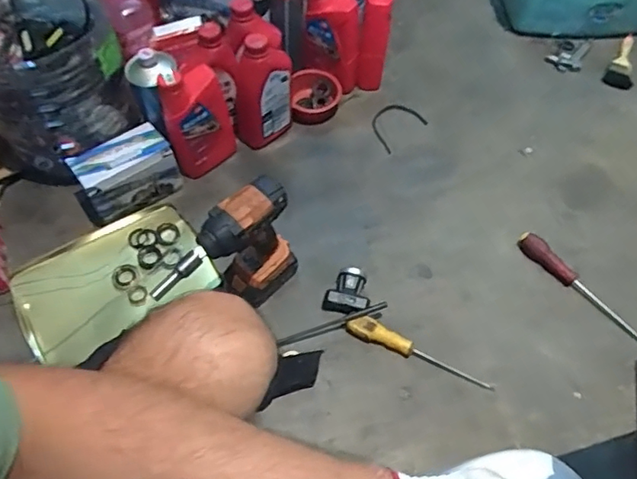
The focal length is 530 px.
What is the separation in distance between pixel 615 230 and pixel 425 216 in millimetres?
363

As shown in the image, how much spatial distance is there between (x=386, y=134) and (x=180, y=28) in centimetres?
45.5

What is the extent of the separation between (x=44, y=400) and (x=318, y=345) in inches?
23.22

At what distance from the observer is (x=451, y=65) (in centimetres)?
128.2

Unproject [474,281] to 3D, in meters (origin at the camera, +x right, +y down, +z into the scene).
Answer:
(0.279, 0.076, 0.949)

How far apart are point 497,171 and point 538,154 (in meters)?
0.167

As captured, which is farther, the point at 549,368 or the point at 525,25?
the point at 525,25

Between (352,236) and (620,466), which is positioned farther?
(352,236)

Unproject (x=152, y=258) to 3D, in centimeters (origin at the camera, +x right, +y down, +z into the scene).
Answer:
(-29.8, 3.5, 95.0)

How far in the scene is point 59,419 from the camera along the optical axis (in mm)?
315

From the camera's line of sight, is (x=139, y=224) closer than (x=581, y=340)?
No

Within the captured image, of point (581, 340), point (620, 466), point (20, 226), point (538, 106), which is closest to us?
point (620, 466)

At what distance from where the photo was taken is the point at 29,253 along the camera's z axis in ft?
3.155

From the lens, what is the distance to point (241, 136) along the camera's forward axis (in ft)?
3.547

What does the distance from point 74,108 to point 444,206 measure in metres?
0.692

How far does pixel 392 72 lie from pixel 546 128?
1.242ft

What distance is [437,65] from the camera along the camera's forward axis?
1275 mm

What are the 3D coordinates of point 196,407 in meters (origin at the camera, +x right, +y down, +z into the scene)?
(-0.078, 0.109, 0.343)

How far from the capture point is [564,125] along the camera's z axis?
122.3 cm

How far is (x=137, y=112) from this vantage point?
1017 mm

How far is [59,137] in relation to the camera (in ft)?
3.133

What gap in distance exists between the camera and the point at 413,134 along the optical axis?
3.682 feet

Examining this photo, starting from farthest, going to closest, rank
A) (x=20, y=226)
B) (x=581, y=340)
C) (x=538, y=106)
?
(x=538, y=106) → (x=20, y=226) → (x=581, y=340)
